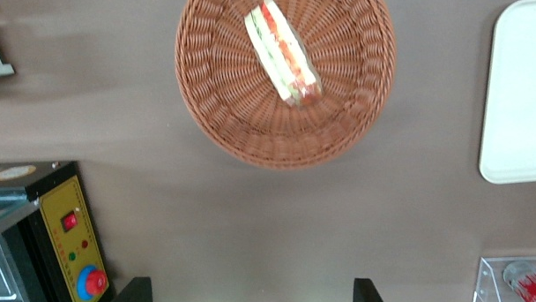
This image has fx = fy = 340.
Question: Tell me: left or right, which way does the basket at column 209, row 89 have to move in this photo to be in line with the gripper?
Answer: right

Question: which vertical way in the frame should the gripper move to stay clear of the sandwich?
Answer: down

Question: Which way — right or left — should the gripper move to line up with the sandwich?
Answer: right

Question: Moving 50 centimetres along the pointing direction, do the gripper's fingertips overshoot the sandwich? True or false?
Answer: True

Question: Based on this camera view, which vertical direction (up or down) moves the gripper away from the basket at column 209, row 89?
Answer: down

